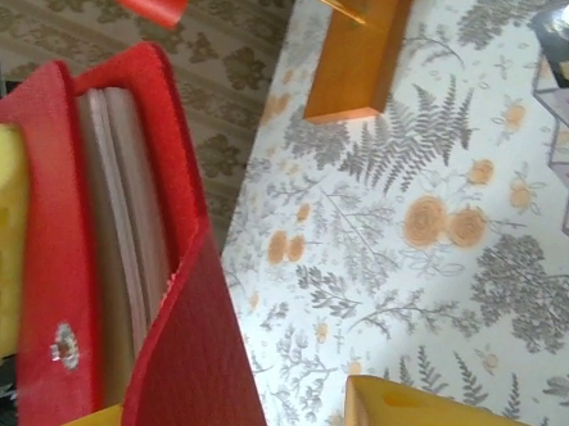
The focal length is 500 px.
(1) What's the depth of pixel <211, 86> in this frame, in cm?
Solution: 74.9 cm.
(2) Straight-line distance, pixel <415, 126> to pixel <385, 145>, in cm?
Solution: 3.6 cm.
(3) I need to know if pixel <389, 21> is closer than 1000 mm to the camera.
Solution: Yes.
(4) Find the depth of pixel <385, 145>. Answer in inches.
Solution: 17.7 in.
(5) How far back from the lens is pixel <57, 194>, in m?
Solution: 0.090 m.
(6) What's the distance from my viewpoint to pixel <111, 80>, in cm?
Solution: 8.4 cm.
